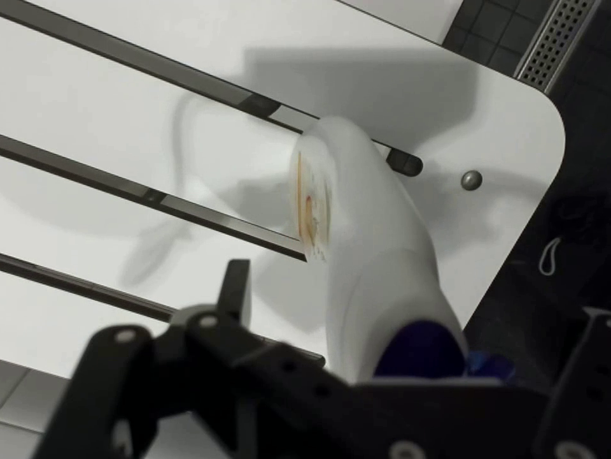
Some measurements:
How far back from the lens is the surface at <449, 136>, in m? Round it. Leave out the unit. 0.33
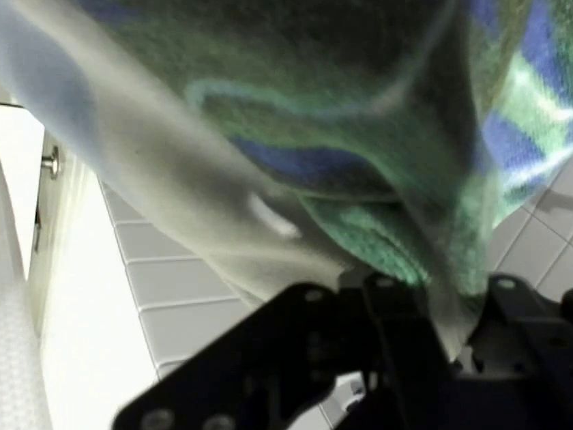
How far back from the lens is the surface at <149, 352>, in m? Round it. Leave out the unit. 0.50
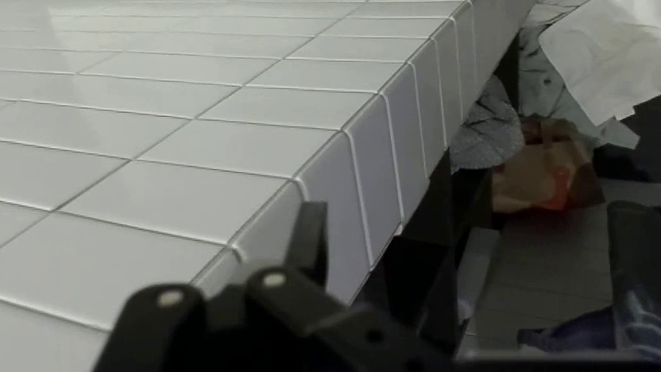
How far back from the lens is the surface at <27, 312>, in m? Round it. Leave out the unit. 0.32
